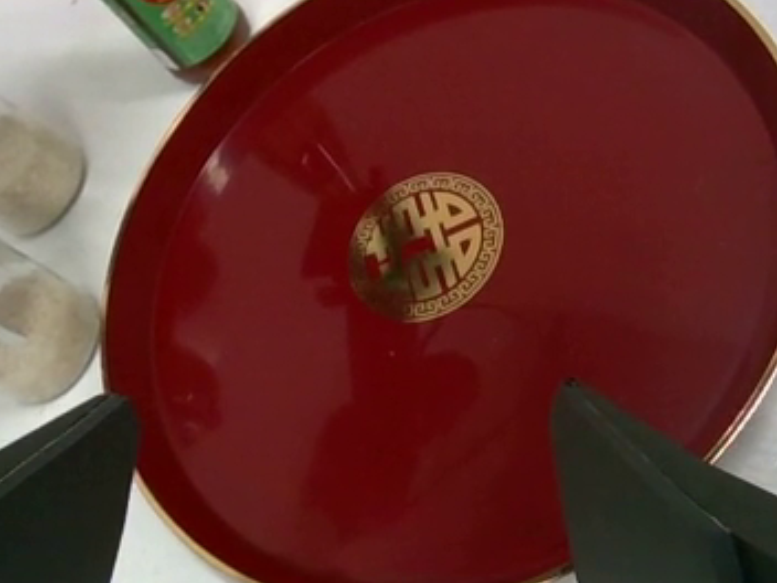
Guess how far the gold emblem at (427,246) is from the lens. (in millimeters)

367 millimeters from the camera.

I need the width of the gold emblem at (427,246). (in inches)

About 2.7 inches across.

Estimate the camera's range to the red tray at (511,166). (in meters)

About 0.366 meters from the camera.

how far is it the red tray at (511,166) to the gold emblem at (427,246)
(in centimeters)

4.9 centimeters

